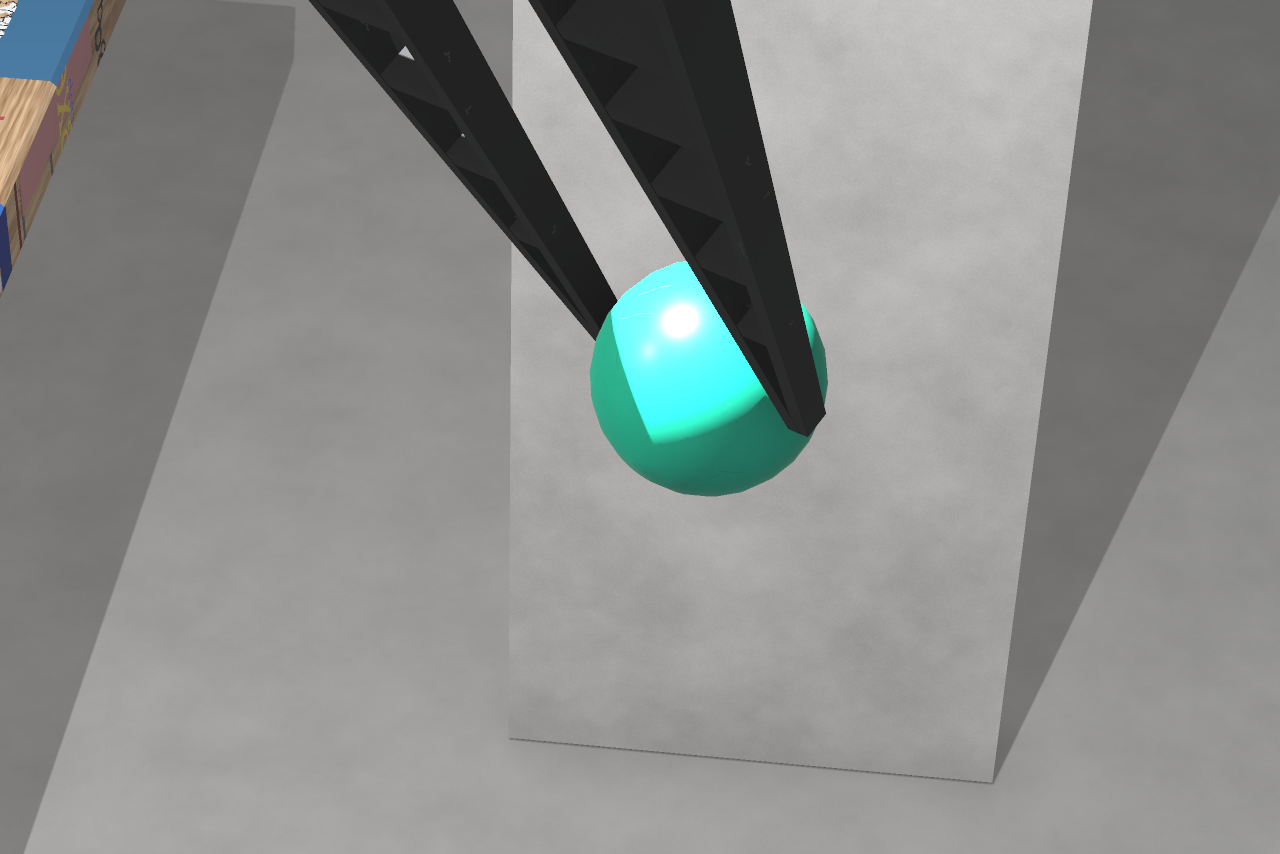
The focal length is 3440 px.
- How far into the scene is the ball located at (688, 391), counting from the camera (centimeters)? Reply in plain English.
- The scene depth at the ball located at (688, 391) is 55.6cm.
- Along the camera's viewing axis, how much farther is point (995, 544) than point (644, 167) (centimeters)? Reply in plain English.
- Relative to point (644, 167), point (995, 544) is further back by 116.4cm.
- Is point (750, 800) or point (583, 64) the nearer one? Reply in plain English.
- Of point (750, 800) and point (583, 64), the one in front from the camera's view is point (583, 64).
- how far is it point (644, 167) to the ball located at (688, 391)
Give it in centimeters. Reply in plain English.
- As the crow flies, point (644, 167) to the ball located at (688, 391) is 5.8cm.
- So how much further back is point (558, 80) than point (810, 336), then (centimeters)? Reply in plain English.
- The extra depth of point (558, 80) over point (810, 336) is 96.6cm.
- depth of point (836, 350)
Give it in centimeters. Reply in plain English.
- Relative to the camera, point (836, 350) sits at a depth of 161.0cm.
- Estimate, in the real 3D scene, the distance from point (995, 544) to point (750, 800). Give it in centimeters. Reply in plain English.
- A string stretched from point (995, 544) to point (750, 800) would measure 19.9cm.
